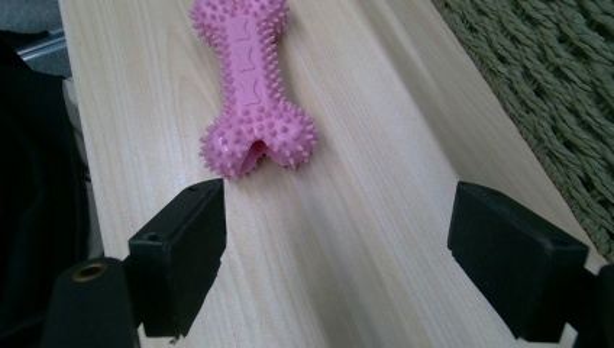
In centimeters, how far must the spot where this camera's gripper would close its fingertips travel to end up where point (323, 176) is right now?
5.8

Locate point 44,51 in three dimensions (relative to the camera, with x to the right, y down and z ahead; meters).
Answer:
(-0.926, -0.431, 1.104)

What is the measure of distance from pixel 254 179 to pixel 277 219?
0.086 feet

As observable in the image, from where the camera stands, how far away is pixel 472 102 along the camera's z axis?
176 millimetres

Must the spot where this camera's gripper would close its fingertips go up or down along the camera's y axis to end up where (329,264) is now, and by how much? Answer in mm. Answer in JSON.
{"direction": "down", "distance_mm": 38}

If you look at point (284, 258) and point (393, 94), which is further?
point (393, 94)

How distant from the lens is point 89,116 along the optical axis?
194mm

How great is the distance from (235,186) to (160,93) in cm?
8.1

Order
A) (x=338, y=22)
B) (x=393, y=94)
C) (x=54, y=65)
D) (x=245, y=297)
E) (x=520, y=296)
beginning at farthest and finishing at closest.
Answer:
(x=54, y=65)
(x=338, y=22)
(x=393, y=94)
(x=245, y=297)
(x=520, y=296)

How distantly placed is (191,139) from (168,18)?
0.097 m

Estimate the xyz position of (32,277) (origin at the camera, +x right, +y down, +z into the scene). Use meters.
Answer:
(-0.185, 0.070, 0.211)

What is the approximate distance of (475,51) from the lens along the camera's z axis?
0.588 ft

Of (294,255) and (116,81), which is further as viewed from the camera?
(116,81)

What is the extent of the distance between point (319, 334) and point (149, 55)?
0.643 ft

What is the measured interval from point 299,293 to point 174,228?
0.097 metres

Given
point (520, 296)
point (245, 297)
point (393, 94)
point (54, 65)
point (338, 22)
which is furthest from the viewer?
point (54, 65)

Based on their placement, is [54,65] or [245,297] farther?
[54,65]

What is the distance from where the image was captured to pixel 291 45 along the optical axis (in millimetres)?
200

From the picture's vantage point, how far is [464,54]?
0.612 feet

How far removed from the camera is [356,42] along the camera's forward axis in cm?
19.6

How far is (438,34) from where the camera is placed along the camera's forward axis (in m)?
0.193

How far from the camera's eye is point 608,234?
5.50 inches

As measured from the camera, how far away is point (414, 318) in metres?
0.144

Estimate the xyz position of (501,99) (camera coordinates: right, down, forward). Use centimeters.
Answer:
(10.8, -4.1, 17.2)

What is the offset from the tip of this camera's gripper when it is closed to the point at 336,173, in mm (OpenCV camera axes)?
(7, -7, 58)

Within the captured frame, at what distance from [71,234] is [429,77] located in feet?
0.913

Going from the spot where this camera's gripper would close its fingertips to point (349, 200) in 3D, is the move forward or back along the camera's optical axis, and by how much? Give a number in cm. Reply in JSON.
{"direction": "forward", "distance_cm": 5.2}
